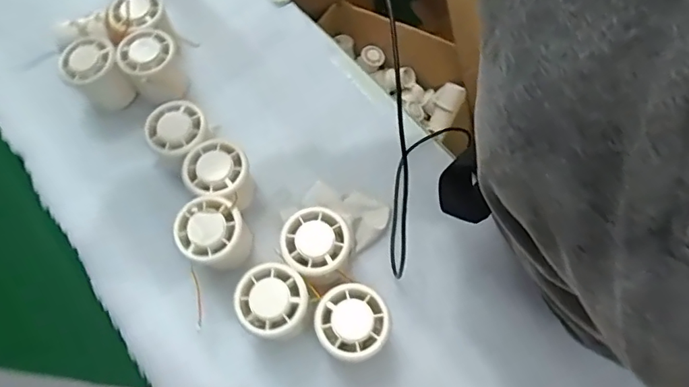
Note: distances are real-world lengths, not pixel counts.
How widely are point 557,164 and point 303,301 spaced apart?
0.244 meters

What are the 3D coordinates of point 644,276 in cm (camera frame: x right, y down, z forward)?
(10.7, 2.9, 18.1)

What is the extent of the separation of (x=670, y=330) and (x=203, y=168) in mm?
358

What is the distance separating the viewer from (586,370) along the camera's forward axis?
405 mm

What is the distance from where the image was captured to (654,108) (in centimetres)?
15.9

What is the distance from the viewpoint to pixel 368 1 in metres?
1.298

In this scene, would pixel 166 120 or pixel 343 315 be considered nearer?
pixel 343 315

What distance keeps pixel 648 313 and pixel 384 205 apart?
11.76 inches

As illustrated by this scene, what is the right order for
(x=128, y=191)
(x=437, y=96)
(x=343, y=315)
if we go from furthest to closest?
(x=437, y=96), (x=128, y=191), (x=343, y=315)

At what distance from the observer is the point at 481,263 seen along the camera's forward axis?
451mm

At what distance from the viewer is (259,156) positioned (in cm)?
51.2

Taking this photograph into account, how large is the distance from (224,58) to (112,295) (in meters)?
0.275

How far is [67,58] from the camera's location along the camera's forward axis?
494 mm

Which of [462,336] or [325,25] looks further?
[325,25]

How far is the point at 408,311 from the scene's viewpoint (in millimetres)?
446

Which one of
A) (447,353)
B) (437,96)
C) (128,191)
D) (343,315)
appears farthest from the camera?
(437,96)

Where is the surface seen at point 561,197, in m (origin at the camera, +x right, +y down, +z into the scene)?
(0.087, 0.002, 0.203)

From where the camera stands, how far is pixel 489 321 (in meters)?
0.437

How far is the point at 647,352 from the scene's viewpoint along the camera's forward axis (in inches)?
7.42

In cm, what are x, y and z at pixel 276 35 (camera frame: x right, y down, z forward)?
(-7.7, -17.9, 57.6)

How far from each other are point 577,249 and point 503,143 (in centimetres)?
5.3

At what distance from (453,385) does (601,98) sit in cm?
31.1

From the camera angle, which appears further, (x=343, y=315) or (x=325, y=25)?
(x=325, y=25)
